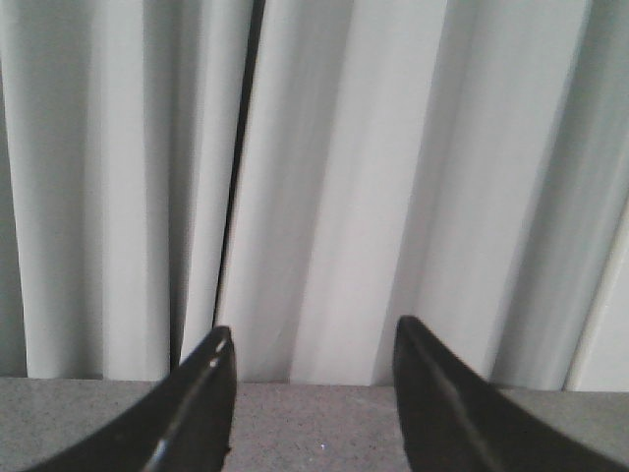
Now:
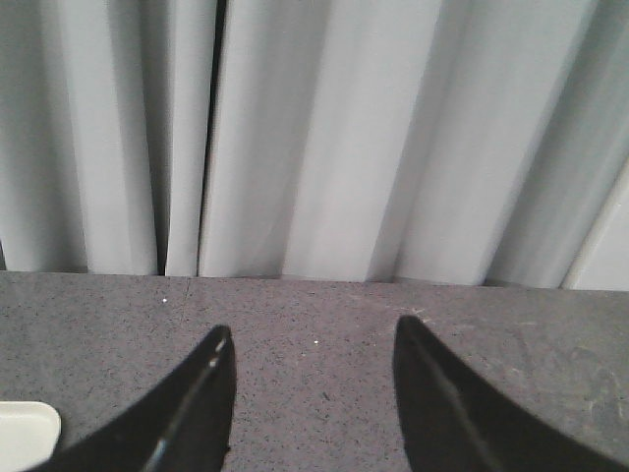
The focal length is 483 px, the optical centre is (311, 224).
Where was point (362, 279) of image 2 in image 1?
[367, 383]
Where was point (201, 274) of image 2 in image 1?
hidden
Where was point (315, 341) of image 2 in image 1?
[322, 445]
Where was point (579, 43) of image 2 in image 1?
[545, 164]
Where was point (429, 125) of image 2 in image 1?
[421, 234]
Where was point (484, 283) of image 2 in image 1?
hidden
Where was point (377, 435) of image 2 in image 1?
out of view
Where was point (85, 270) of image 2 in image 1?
[100, 378]
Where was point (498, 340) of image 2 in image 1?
hidden
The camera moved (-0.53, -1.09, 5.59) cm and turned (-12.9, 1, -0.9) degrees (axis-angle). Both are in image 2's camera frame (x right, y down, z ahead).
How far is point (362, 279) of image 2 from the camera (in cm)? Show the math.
Match in image 1: (367, 383)
Lens distortion: small
With the camera's turn undone = (367, 383) rotated by (12.9, -1, 0.9) degrees = (355, 270)
Parallax in y = 270 - 279 = -9 px, too small to triangulate
Estimated depth ≈ 69.0 cm
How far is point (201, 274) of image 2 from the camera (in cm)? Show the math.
Match in image 1: hidden, so can't triangulate
Estimated depth ≈ 65.9 cm
